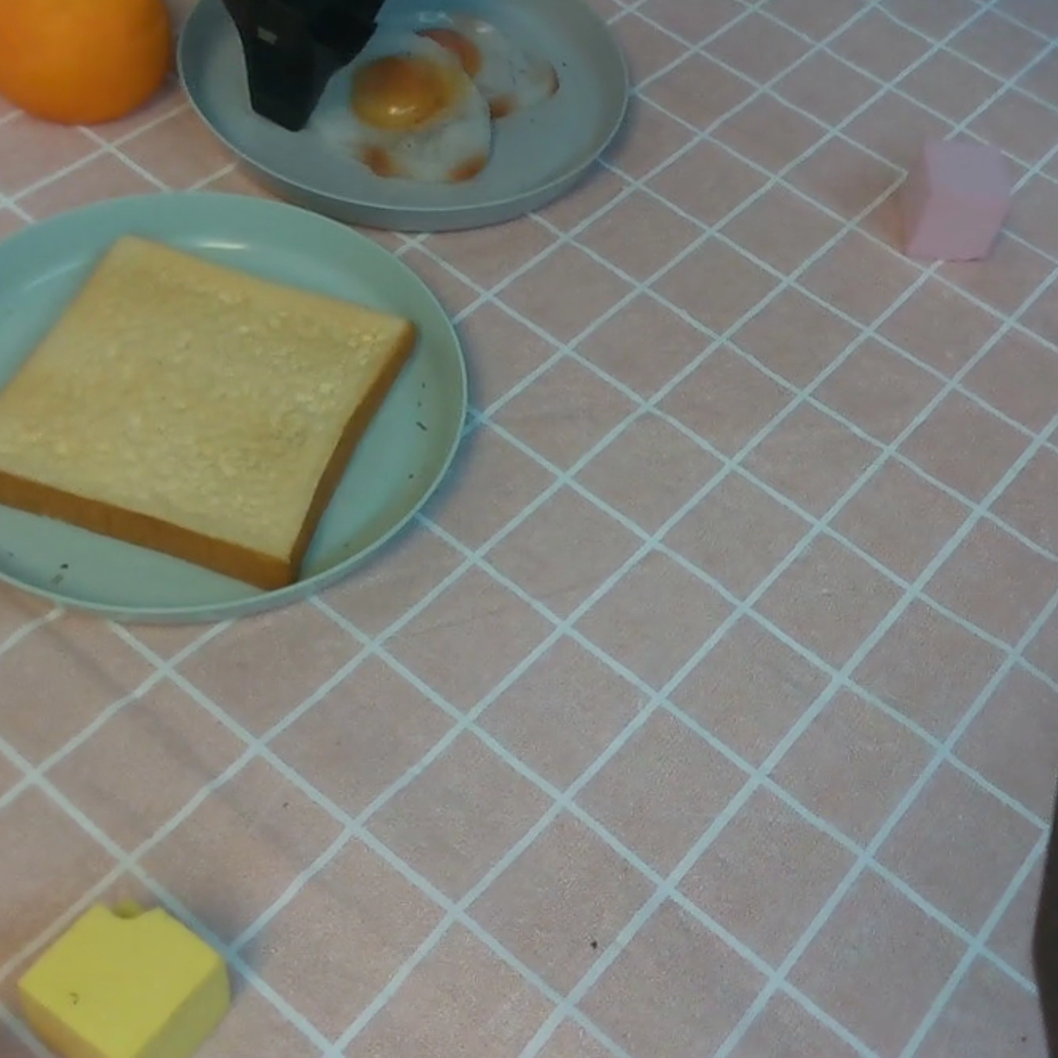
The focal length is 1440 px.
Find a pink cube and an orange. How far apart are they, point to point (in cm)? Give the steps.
Pink cube: pixel (955, 187), depth ≈ 58.3 cm
Orange: pixel (62, 8), depth ≈ 55.2 cm
Difference in the image plane ≈ 35.4 cm
Depth difference = 58.3 - 55.2 = 3.1 cm
Total distance = sqrt(difference in the image plane^2 + depth difference^2) = sqrt(35.4^2 + 3.1^2) = 35.5 cm
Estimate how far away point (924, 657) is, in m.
0.485
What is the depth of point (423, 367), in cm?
52.5
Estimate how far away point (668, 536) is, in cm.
50.2
